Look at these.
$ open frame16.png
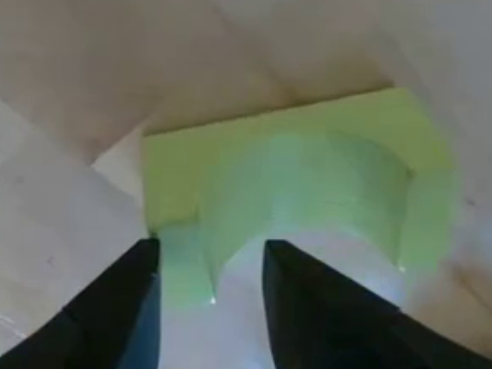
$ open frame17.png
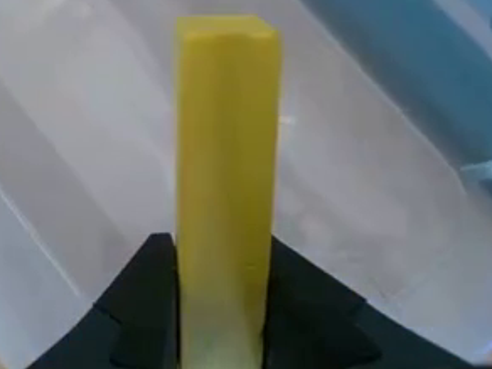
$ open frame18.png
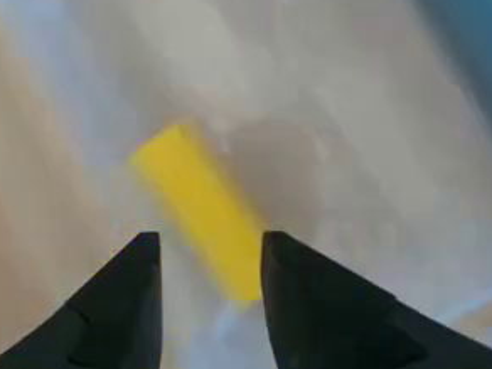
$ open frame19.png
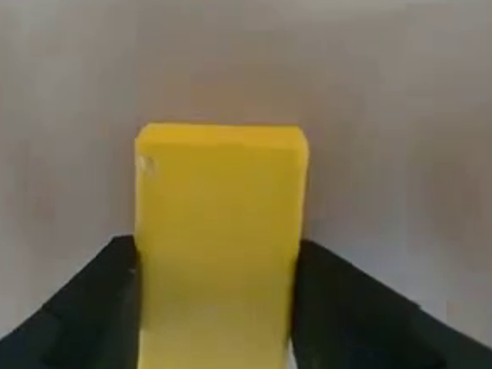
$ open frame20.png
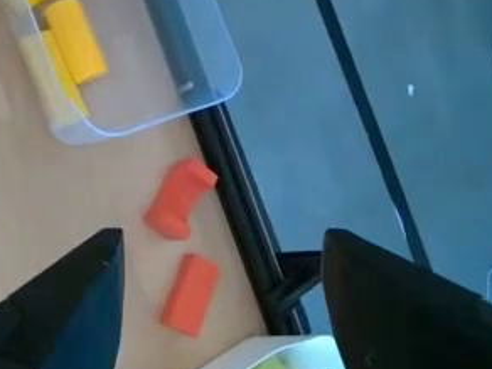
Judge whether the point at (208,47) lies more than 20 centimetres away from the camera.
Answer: Yes
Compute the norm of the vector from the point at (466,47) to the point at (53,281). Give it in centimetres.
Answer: 253.4
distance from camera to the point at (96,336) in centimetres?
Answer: 8.3
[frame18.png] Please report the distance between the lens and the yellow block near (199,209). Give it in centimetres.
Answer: 20.4
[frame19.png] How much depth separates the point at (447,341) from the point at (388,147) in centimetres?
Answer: 4.2
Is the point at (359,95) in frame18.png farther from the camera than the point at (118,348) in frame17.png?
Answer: Yes
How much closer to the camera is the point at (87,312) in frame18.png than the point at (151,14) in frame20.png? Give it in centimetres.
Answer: 40.6
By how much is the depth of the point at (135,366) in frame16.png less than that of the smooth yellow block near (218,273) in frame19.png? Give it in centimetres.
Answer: 3.2
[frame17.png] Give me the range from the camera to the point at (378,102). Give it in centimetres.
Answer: 18.2
